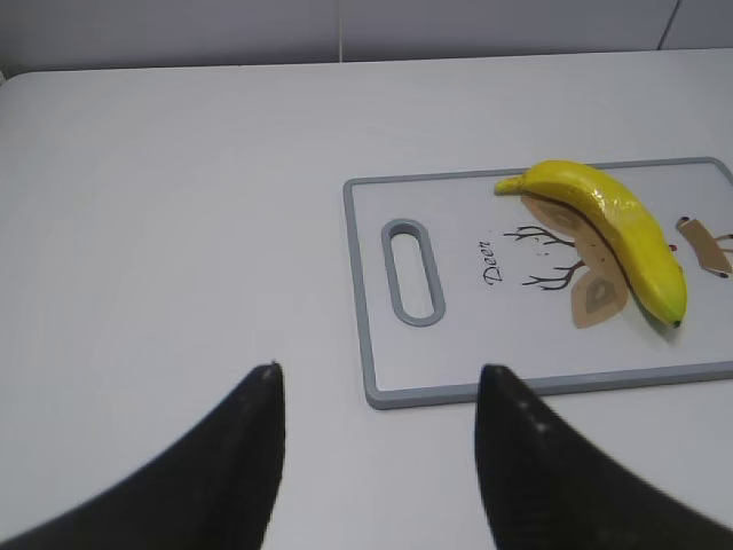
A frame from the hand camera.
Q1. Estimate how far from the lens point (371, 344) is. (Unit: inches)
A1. Estimated at 16 in.

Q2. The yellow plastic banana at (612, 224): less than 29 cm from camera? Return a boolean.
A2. False

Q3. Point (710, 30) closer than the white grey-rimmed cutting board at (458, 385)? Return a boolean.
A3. False

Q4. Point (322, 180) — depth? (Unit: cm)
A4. It's 53 cm away.

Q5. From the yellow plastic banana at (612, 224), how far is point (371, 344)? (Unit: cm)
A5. Somewhere around 22 cm.

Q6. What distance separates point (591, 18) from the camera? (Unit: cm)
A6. Close to 67 cm.

